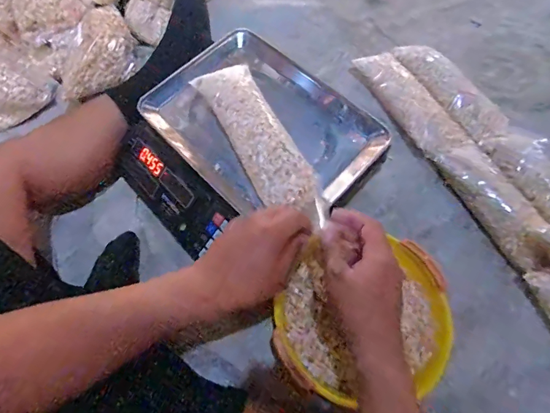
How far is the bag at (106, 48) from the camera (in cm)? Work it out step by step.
Endpoints: (60, 95), (131, 33)
Real size ≈ 17.5 cm
Size in the image = √((131 − 60)² + (95 − 33)²) = 94 px
Focal length ≈ 380 px
Depth = focal length × real size ÷ size in the image = 380 × 17.5 ÷ 94 = 70.7 cm
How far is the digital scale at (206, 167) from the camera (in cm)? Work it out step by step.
Endpoints: (162, 225), (326, 83)
Real size ≈ 34.1 cm
Size in the image = √((326 − 162)² + (225 − 83)²) = 217 px
Depth = focal length × real size ÷ size in the image = 380 × 34.1 ÷ 217 = 59.7 cm
